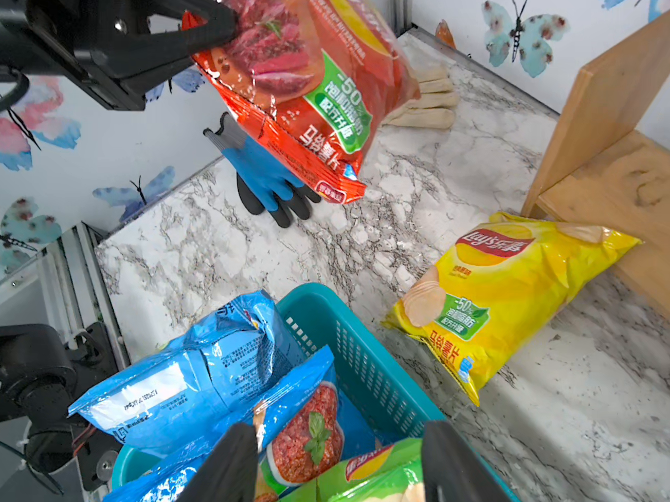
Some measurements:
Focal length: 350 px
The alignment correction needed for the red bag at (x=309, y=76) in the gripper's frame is 0.6 inches left and 3.2 inches up.
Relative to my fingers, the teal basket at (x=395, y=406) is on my right.
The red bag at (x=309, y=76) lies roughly 7.9 inches from the fingertips.
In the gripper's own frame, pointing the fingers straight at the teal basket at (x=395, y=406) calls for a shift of 2.4 inches right and 7.6 inches down.
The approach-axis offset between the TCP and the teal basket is 7.0 inches.
